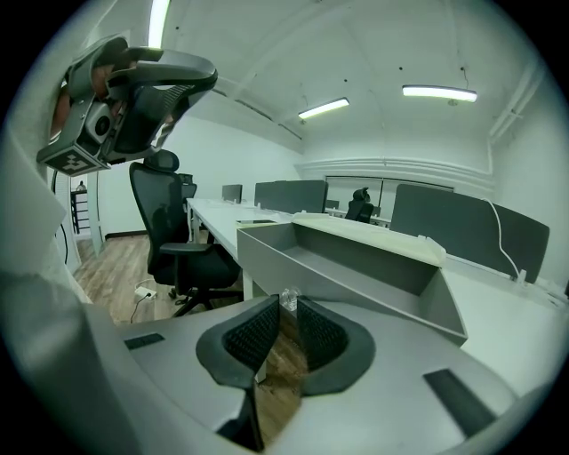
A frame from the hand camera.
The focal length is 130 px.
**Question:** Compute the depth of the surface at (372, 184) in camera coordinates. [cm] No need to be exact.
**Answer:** 323 cm

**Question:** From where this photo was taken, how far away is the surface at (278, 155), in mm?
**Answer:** 3737 mm

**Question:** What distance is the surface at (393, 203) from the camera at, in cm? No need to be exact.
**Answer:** 286 cm

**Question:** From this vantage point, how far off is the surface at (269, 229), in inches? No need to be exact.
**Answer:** 9 in

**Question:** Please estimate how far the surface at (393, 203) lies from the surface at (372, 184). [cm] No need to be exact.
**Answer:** 77 cm

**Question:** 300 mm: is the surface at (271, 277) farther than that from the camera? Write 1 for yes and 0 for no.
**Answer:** 0

